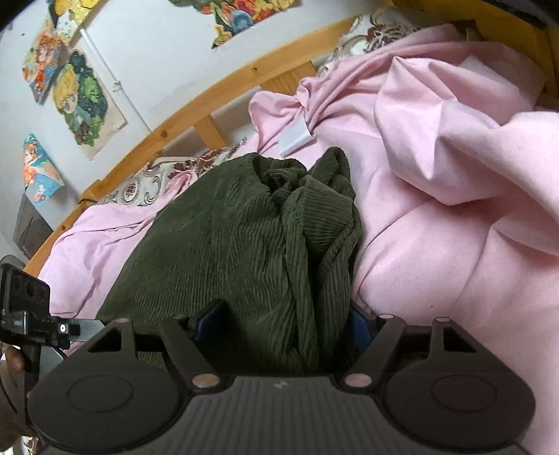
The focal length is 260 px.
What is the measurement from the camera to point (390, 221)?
0.159 m

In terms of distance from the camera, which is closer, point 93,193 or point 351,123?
point 351,123

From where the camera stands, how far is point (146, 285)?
16.5cm

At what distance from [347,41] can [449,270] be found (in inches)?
14.76

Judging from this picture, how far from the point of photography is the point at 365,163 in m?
0.187

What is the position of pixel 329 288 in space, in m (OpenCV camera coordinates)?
(0.023, 0.022, 0.121)

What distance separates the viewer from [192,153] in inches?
24.88

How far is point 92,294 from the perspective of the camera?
44.9 cm

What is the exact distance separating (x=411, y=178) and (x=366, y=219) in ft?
0.156

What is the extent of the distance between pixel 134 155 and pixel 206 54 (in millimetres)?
345

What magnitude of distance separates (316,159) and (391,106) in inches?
6.91

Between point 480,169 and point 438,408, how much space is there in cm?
8.8

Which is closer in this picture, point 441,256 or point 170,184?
point 441,256

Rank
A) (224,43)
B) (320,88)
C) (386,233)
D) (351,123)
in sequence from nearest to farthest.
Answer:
(386,233) → (351,123) → (320,88) → (224,43)

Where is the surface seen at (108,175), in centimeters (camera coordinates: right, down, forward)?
(-56.1, -21.6, 68.5)

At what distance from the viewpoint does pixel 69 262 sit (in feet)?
1.526

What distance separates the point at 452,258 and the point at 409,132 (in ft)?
0.236

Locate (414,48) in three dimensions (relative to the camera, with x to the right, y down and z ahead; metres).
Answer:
(0.132, -0.193, 0.179)

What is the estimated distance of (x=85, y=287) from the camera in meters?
0.447

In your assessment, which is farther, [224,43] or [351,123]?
[224,43]

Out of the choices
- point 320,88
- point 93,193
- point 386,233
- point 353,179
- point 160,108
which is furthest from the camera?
point 93,193

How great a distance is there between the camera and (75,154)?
707mm

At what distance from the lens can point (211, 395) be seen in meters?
0.048
